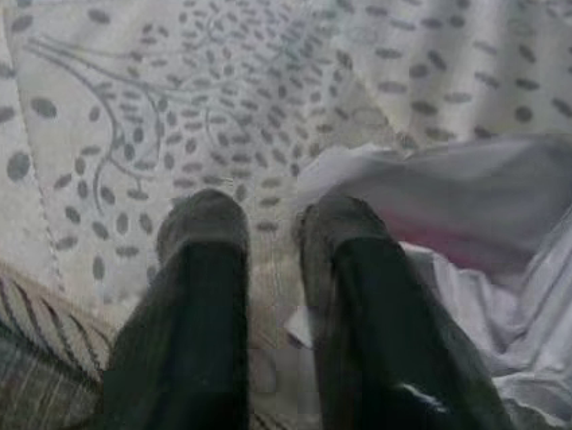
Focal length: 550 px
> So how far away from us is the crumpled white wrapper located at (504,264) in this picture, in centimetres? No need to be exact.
That's 13 centimetres.
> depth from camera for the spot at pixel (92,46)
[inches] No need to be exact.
Close to 6 inches.
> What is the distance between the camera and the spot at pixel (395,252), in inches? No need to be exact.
3 inches.
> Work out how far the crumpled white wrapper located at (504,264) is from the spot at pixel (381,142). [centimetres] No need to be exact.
5 centimetres or so.
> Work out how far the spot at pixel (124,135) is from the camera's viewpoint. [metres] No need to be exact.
The camera is 0.14 metres from the spot at pixel (124,135).
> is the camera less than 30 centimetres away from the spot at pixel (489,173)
Yes.
